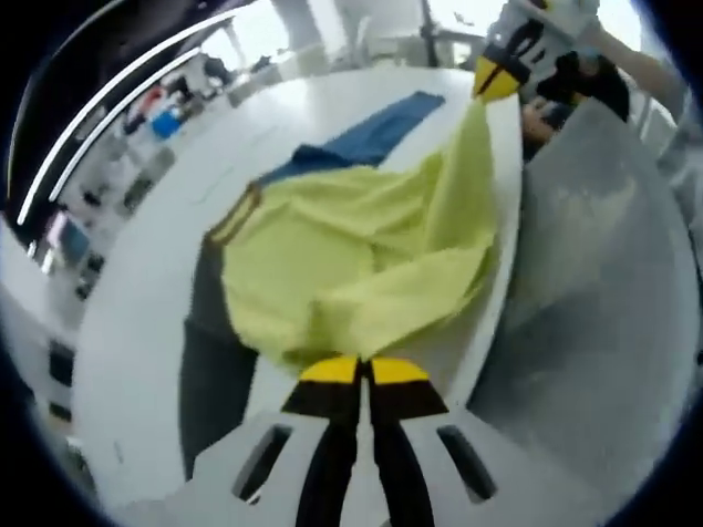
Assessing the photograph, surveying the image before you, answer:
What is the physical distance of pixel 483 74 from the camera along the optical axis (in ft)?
0.471

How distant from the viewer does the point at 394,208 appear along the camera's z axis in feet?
0.880

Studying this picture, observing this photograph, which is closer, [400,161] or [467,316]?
[467,316]

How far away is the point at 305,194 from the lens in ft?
1.067

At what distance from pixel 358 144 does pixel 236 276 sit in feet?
0.921

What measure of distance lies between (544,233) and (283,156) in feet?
1.491

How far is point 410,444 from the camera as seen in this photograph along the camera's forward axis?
47 mm

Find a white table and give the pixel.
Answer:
(143, 252)

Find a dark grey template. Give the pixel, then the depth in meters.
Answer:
(214,363), 0.234 meters

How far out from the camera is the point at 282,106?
0.620 m

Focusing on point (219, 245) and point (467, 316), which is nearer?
point (467, 316)

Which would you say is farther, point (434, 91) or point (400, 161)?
point (434, 91)

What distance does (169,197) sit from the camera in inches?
21.35

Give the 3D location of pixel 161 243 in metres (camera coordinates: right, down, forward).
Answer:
(-0.453, -0.045, 0.423)

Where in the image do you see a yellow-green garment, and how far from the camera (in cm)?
[352,264], 24.8 cm

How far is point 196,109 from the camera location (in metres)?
1.615

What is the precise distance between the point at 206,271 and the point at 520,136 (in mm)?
567

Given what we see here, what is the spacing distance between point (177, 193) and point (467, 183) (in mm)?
718

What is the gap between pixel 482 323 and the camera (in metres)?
0.186

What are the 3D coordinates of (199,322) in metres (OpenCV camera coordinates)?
(-0.209, 0.082, 0.269)
